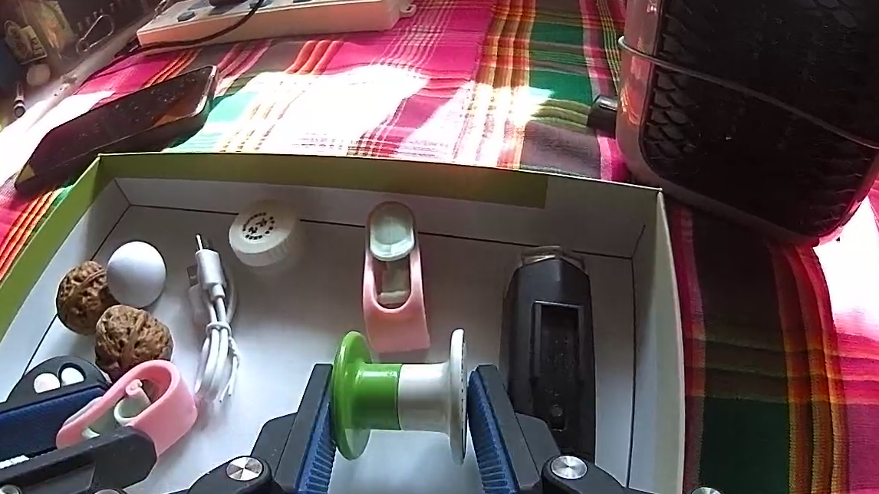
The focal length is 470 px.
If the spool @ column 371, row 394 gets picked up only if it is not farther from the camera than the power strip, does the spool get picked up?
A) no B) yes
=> B
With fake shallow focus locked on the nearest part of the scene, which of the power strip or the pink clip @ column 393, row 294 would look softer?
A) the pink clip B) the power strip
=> B
